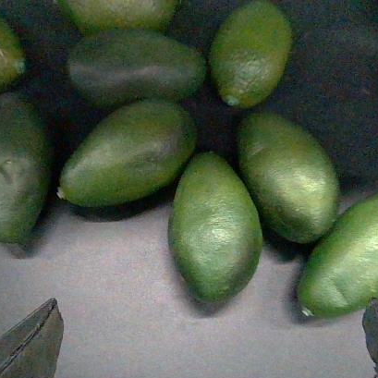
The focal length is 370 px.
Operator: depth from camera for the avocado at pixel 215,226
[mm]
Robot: I'd say 200 mm.
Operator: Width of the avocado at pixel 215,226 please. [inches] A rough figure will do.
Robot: I'd put it at 2 in.
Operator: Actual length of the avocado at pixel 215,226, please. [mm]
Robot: Around 84 mm, longest side.
